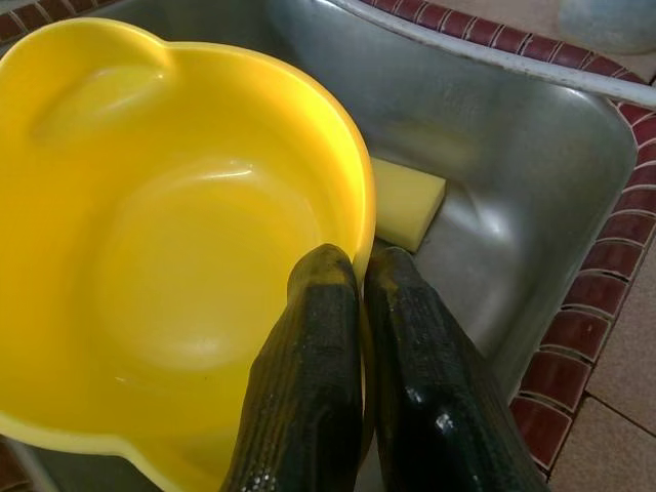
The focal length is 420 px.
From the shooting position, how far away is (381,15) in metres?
0.30

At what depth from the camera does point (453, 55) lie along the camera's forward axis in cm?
27.4

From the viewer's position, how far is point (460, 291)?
13.04 inches

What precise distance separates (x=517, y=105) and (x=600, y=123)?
5.2 centimetres

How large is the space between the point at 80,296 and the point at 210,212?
0.05m

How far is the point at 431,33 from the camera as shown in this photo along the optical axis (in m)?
0.28

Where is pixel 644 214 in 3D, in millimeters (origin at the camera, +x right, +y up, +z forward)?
(137, 10, 176)

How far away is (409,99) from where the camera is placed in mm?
326

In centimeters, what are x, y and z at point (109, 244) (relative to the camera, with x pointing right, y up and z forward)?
(-8.2, -0.2, 15.5)

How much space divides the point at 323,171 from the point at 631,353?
12.1 cm

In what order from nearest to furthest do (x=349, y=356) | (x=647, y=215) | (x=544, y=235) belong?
(x=349, y=356)
(x=647, y=215)
(x=544, y=235)

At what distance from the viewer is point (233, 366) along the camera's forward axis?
0.13m

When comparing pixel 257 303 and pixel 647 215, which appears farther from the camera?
pixel 647 215

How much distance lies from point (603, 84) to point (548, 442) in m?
0.20

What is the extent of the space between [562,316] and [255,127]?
0.14 m

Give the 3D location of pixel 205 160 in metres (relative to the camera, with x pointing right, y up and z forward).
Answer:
(-0.047, 0.031, 0.159)

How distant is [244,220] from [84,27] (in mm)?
76

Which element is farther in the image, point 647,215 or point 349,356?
point 647,215

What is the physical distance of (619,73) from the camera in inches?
9.14

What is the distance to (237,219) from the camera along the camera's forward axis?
15.4 cm

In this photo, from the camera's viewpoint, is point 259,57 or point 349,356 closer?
point 349,356

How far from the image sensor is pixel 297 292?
0.07 meters

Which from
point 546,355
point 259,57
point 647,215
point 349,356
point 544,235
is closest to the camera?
point 349,356
